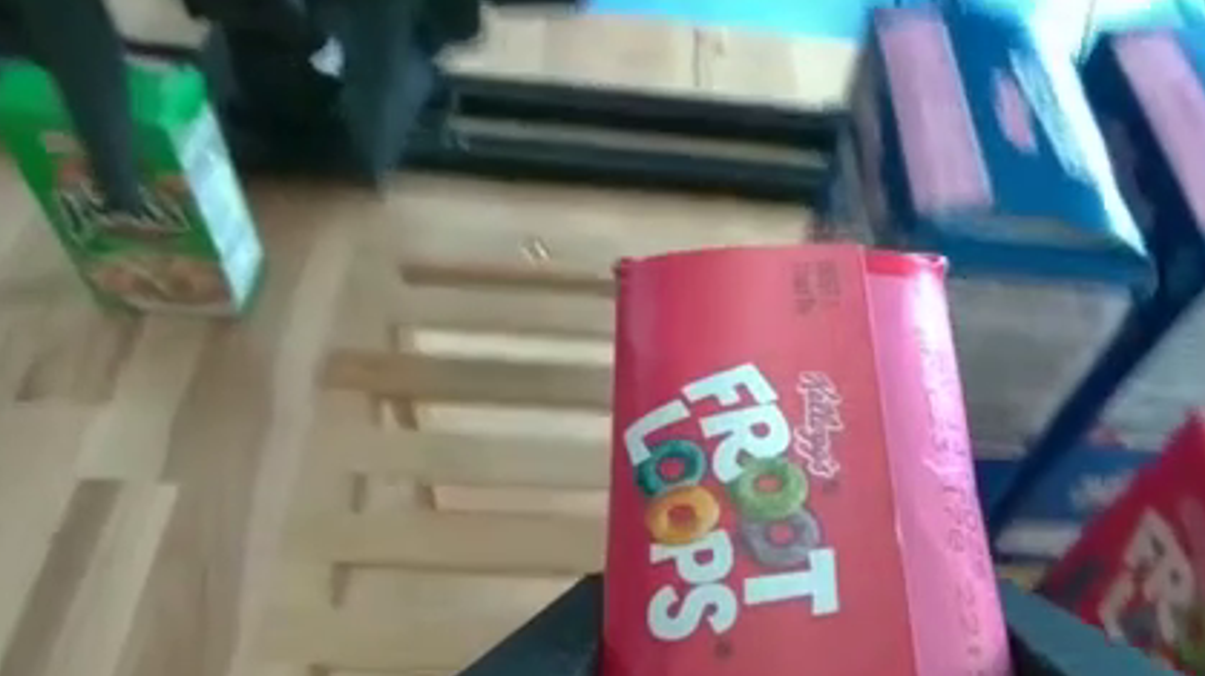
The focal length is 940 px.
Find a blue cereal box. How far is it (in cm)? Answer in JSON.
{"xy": [973, 165], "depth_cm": 15.9}
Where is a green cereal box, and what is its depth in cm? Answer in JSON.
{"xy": [168, 260], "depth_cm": 44.4}
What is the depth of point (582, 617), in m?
0.089
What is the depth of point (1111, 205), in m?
0.159
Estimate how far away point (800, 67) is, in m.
0.667
